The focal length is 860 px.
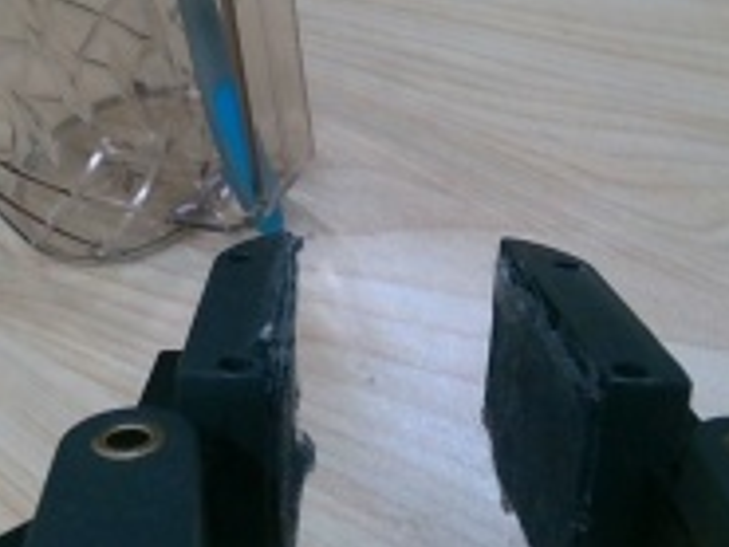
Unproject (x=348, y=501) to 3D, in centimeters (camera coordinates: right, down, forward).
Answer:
(-0.3, 4.6, 17.0)

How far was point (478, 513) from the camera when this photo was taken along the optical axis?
0.543ft

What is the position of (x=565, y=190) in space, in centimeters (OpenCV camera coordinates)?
(4.9, -2.0, 21.3)

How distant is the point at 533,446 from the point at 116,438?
0.04m

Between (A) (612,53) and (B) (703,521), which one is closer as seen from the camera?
(B) (703,521)

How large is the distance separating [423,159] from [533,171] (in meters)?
0.03

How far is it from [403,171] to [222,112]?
2.40 inches

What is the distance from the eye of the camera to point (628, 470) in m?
0.08

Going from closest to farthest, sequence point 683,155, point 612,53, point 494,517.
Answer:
1. point 494,517
2. point 683,155
3. point 612,53

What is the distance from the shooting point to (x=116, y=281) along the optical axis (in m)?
0.21

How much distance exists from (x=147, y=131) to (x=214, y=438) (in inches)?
4.99

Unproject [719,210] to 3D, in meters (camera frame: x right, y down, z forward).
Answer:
(0.082, -0.015, 0.203)

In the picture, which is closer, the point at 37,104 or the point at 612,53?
the point at 37,104

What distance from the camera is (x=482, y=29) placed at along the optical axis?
0.843 ft

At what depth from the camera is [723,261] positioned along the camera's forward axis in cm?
19.4

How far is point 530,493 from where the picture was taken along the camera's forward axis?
91 mm

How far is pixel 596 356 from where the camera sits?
78 mm

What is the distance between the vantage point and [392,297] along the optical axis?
20.0 centimetres

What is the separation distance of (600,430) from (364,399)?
112 millimetres

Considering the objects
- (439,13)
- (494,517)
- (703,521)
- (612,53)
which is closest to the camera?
(703,521)

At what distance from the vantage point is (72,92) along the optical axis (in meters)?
0.17

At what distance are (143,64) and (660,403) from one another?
13.5cm

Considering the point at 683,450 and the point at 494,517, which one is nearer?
the point at 683,450
